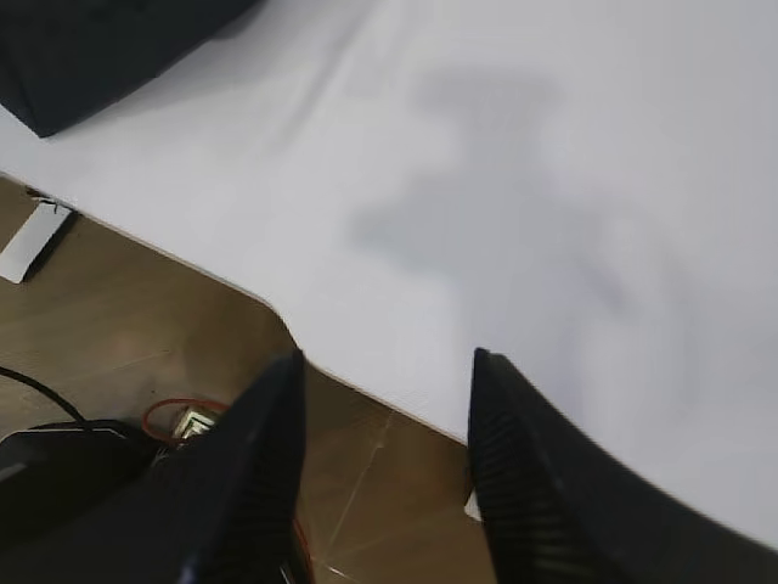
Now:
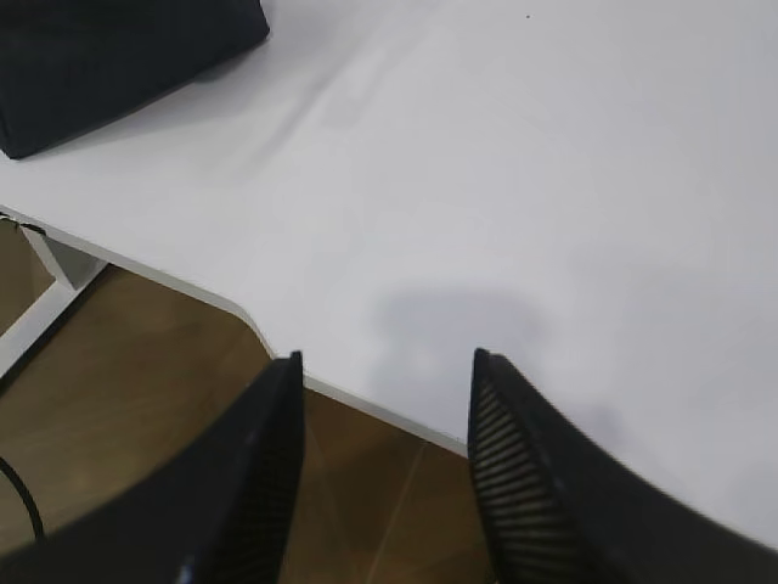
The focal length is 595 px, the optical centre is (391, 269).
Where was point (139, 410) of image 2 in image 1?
[169, 286]
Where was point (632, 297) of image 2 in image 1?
[634, 302]
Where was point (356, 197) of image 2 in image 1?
[377, 185]
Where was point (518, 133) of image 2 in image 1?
[544, 107]
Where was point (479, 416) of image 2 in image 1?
on the gripper
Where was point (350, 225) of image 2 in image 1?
[371, 218]
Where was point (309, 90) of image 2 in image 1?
[330, 50]
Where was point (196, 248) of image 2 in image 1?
[225, 242]
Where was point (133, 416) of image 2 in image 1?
[164, 292]
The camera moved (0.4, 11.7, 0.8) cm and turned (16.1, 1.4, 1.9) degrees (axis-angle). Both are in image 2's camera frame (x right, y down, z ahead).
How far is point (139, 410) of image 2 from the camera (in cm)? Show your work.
Same point in image 1: (169, 286)
Lens distortion: small
Corrected for the turn = (169, 286) rotated by (-16.1, -1.4, -1.9) degrees = (144, 469)
Disparity in y = 469 - 410 = 59 px
Pixels from centre = 469 - 269 = 200 px
Depth = (focal length × move down - pixels from centre × move ahead) / disparity = (595 × 11.7 - 200 × 0.8) / 59 = (6961.5 - 160) / 59 = 6801.5 / 59 = 115.3 cm
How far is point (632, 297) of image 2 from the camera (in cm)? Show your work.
Same point in image 1: (634, 302)
Lens distortion: small
Corrected for the turn = (634, 302) rotated by (-16.1, -1.4, -1.9) degrees = (634, 467)
Disparity in y = 467 - 297 = 170 px
Pixels from centre = 467 - 269 = 198 px
Depth = (focal length × move down - pixels from centre × move ahead) / disparity = (595 × 11.7 - 198 × 0.8) / 170 = (6961.5 - 158.4) / 170 = 6803.1 / 170 = 40.0 cm
